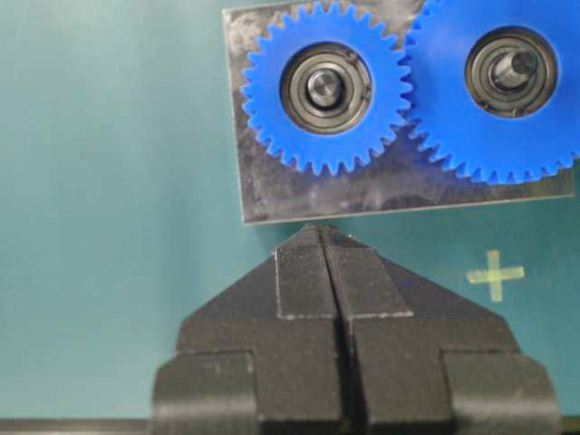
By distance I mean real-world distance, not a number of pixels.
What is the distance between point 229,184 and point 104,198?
6.4 centimetres

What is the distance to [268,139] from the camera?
0.709 feet

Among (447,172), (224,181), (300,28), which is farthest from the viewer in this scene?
(224,181)

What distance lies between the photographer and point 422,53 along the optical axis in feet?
0.72

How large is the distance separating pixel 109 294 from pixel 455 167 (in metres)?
0.18

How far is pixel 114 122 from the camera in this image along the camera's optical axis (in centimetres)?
29.6

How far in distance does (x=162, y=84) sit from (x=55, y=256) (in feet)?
0.34

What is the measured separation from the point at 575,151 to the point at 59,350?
10.14 inches

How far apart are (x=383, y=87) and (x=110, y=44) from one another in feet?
0.50

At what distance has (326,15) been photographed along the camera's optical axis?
212mm

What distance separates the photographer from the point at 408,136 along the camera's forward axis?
259 mm

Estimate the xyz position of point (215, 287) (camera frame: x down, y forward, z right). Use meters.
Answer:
(0.031, 0.296, -0.036)

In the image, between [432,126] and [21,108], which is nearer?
[432,126]

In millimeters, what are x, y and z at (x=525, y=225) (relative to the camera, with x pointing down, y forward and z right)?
(-1, 283, 115)

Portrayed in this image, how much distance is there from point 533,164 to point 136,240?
18.8cm

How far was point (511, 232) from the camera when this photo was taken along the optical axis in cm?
28.4

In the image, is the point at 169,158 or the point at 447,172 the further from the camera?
the point at 169,158

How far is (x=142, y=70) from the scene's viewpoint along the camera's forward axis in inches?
11.54

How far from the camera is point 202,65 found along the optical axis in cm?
29.0

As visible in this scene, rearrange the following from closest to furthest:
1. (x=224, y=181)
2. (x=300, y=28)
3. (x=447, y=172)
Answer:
(x=300, y=28) → (x=447, y=172) → (x=224, y=181)

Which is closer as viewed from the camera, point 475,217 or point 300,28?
point 300,28

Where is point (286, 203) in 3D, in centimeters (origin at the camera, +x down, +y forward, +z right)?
(-1.0, 26.7, 0.0)

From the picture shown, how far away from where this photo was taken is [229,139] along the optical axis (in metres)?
0.29
